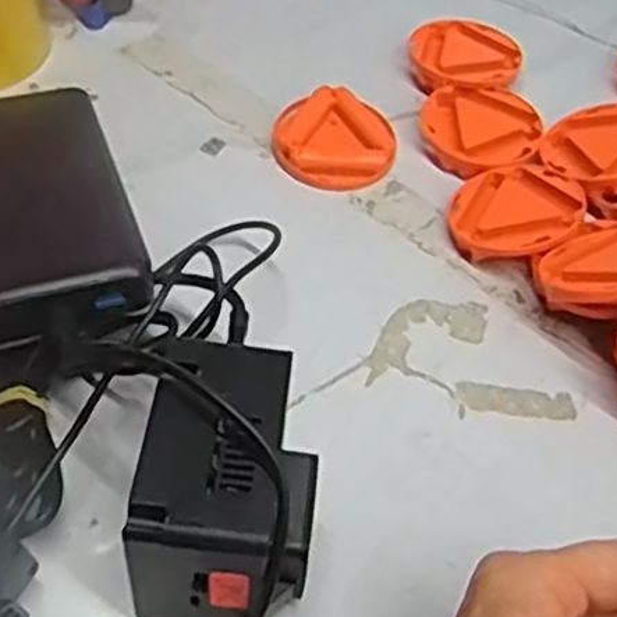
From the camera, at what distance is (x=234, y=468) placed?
0.913ft

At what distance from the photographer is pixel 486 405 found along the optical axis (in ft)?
1.272

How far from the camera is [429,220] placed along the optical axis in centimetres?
45.3

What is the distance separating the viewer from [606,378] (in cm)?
40.0

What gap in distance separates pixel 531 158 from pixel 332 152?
10.4 centimetres

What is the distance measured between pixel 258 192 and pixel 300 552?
21.6 centimetres

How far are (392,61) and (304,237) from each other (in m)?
0.153

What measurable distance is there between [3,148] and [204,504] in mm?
233

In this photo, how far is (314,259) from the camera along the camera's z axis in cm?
43.2

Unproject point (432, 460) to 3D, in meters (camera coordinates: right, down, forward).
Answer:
(0.051, 0.062, 0.370)

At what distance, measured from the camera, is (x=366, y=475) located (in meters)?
0.364

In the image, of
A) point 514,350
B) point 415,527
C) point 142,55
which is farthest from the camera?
point 142,55

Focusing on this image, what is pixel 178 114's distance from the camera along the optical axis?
492mm

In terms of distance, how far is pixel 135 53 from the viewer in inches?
20.68

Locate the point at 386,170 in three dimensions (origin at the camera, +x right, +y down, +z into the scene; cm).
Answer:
(4.1, -7.2, 47.0)

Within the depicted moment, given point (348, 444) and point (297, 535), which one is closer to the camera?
point (297, 535)

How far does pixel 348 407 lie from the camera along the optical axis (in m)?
0.382

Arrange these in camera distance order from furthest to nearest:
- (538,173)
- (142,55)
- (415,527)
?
(142,55)
(538,173)
(415,527)

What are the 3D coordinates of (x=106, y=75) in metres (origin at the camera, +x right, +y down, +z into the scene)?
(-0.115, -0.132, 0.513)

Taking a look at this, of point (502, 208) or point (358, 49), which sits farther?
point (358, 49)

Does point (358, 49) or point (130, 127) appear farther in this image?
point (358, 49)

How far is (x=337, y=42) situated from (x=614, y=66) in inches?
6.51

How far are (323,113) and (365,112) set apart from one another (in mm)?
23
